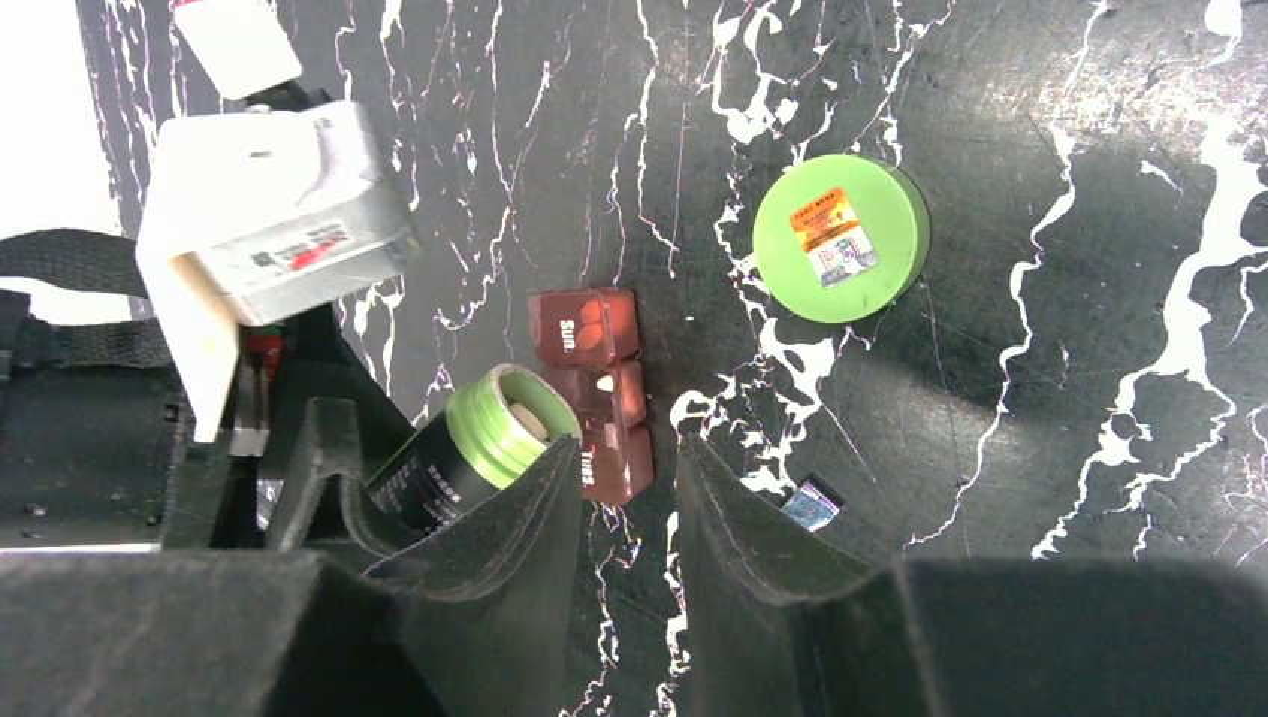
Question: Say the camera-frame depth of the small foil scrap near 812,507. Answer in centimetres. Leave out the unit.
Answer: 22.7

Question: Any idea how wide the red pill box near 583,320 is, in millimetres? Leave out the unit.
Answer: 29

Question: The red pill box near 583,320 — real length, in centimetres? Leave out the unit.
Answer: 4.2

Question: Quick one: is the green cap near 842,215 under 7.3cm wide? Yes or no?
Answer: yes

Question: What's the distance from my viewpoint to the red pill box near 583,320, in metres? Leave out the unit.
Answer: 0.247

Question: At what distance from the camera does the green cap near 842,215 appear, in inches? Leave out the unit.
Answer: 7.4

